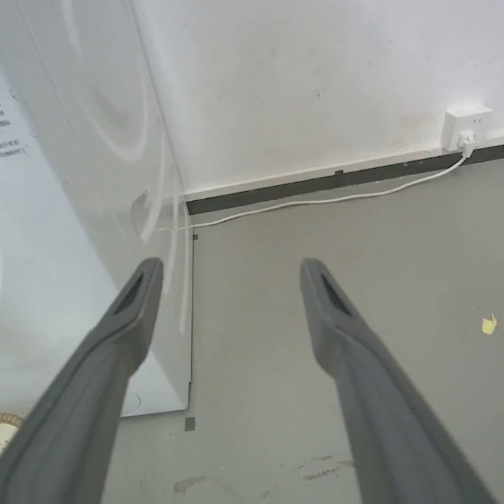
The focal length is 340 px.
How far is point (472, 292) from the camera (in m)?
0.60
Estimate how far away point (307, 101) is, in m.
0.75
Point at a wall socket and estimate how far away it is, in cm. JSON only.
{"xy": [469, 117], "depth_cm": 76.3}
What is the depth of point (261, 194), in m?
0.89
